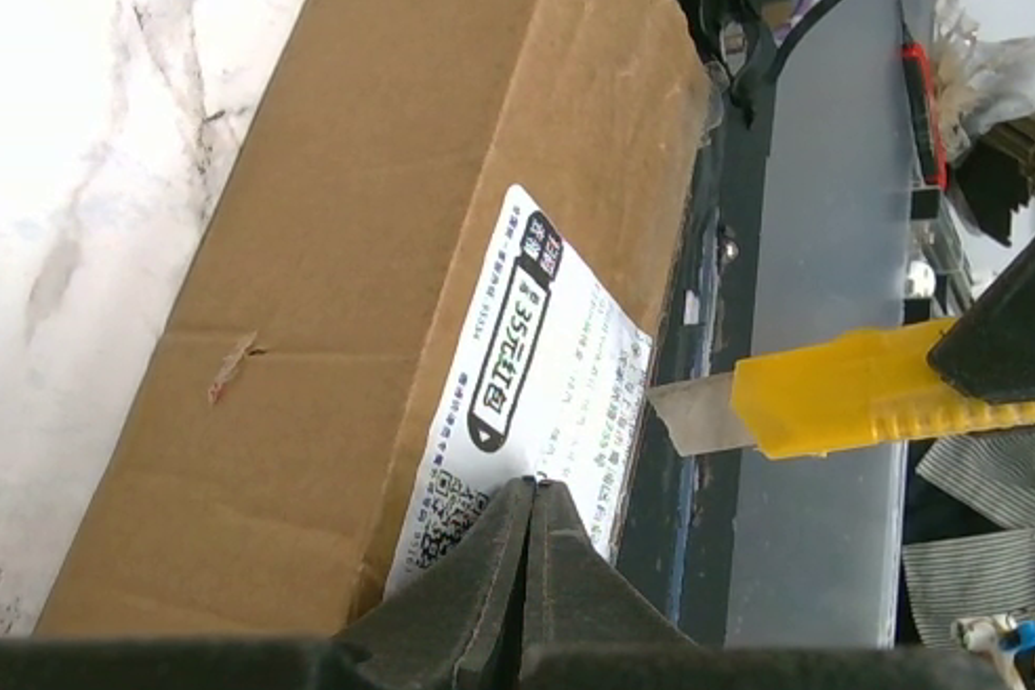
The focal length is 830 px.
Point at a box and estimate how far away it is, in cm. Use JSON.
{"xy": [486, 64], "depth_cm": 14.6}
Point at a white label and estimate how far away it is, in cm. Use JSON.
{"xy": [543, 396], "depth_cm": 15.2}
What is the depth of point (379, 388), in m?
0.13
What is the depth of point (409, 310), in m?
0.13
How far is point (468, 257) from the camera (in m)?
0.13
